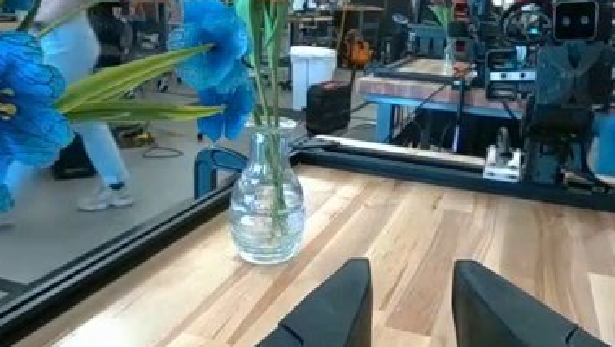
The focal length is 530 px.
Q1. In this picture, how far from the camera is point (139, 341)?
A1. I'd say 0.394 meters.

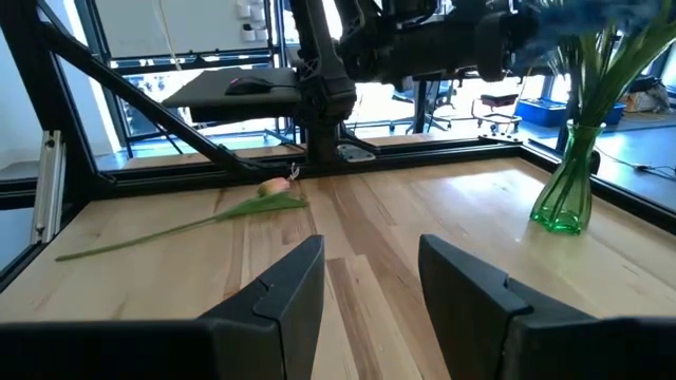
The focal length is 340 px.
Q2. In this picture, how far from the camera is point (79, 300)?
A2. I'd say 0.318 meters.

